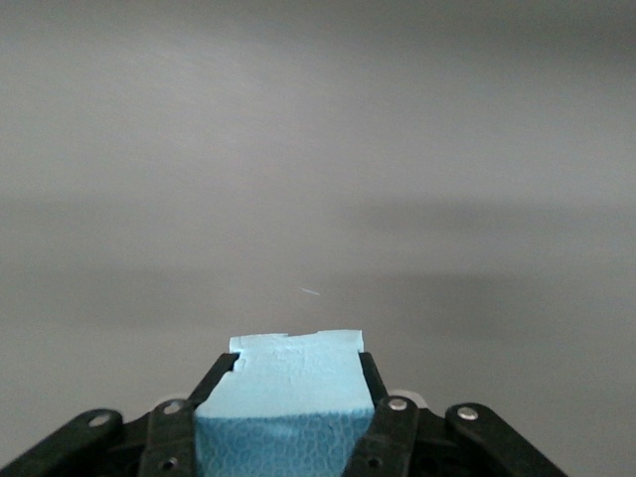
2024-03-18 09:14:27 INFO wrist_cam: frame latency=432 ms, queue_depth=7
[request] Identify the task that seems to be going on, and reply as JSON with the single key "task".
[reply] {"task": "holding a light blue block in a gripper above a plain grey surface"}
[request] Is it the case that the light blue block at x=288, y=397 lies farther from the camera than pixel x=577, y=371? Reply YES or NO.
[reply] NO
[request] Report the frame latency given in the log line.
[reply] The frame latency is 432 ms.
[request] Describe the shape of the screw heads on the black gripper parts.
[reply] Small and round
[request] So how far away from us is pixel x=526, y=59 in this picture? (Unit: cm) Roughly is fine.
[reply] Looks like 34 centimetres.
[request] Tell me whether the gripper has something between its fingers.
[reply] Yes, the gripper has an object between its fingers.
